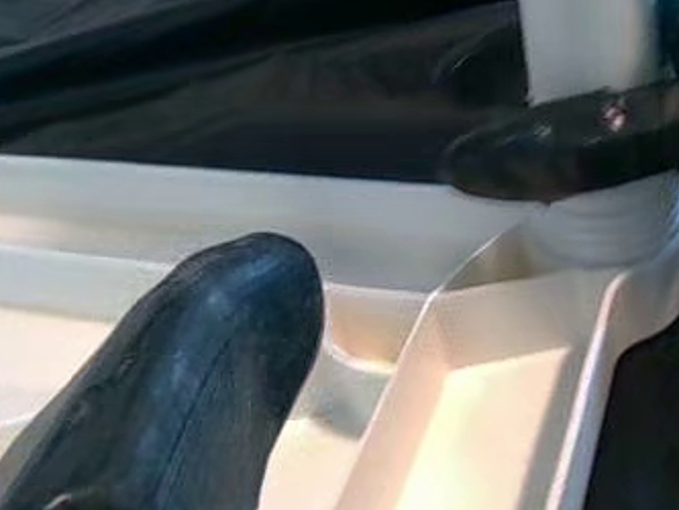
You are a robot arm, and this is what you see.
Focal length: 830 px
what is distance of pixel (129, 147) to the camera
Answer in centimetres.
38.3 centimetres
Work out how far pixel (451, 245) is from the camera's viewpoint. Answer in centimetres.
26.4 centimetres
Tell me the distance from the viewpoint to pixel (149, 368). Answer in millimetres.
72 millimetres
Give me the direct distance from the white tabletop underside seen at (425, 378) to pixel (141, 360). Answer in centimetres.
16.4 centimetres
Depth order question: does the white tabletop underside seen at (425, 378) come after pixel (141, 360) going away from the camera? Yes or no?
yes
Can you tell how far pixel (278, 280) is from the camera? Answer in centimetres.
9.3 centimetres
